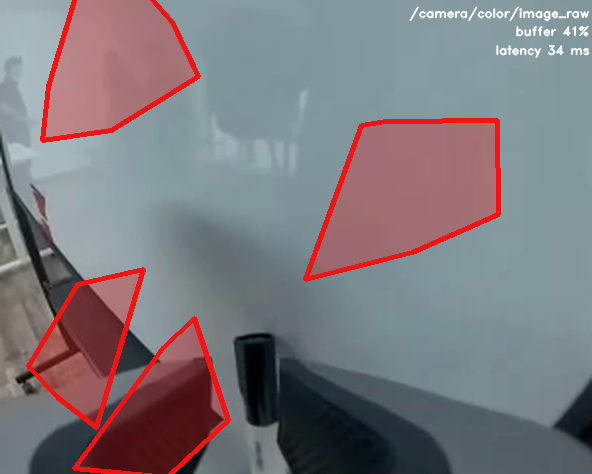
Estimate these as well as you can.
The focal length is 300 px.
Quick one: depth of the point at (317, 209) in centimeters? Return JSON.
{"result_cm": 10.4}
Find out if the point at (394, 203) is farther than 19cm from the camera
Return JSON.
{"result": false}
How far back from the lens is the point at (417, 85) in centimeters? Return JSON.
{"result_cm": 7.3}
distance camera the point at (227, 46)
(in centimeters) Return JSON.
{"result_cm": 10.1}
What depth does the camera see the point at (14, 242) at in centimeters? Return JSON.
{"result_cm": 173.1}
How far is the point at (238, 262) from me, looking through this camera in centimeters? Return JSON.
{"result_cm": 13.9}
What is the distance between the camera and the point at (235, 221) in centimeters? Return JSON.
{"result_cm": 13.0}
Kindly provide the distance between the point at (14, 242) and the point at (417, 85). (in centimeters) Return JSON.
{"result_cm": 279.2}
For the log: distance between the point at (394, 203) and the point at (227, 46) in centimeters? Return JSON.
{"result_cm": 8.6}
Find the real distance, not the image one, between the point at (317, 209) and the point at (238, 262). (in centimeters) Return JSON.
{"result_cm": 5.3}
